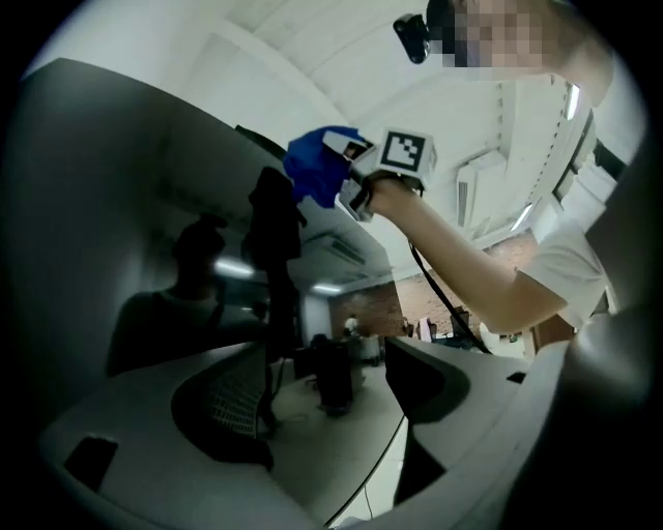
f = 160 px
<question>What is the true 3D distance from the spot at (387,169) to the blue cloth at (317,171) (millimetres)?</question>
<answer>About 117 millimetres.</answer>
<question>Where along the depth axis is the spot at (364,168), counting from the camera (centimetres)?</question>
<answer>About 18.8 centimetres.</answer>
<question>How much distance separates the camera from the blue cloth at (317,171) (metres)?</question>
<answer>About 0.236 metres.</answer>
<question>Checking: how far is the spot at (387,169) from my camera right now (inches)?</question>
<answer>About 6.9 inches.</answer>
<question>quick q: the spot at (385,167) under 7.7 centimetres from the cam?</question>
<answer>No.</answer>
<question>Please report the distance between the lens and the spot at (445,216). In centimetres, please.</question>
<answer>About 244.1 centimetres.</answer>
